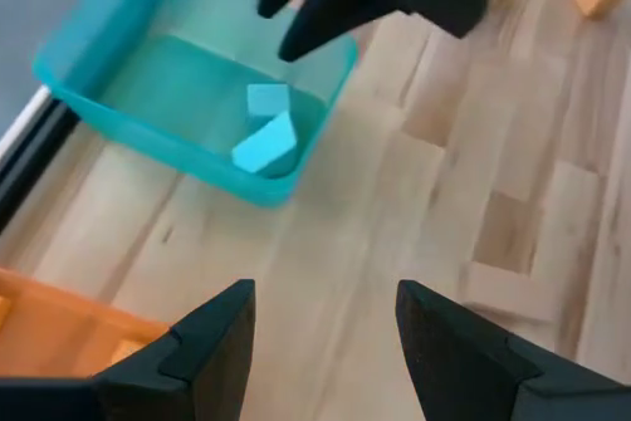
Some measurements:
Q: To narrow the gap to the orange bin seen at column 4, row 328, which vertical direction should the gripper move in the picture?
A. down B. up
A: A
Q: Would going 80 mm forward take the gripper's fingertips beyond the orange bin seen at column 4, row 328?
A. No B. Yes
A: A
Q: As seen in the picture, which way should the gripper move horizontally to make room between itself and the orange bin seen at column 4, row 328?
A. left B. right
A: B
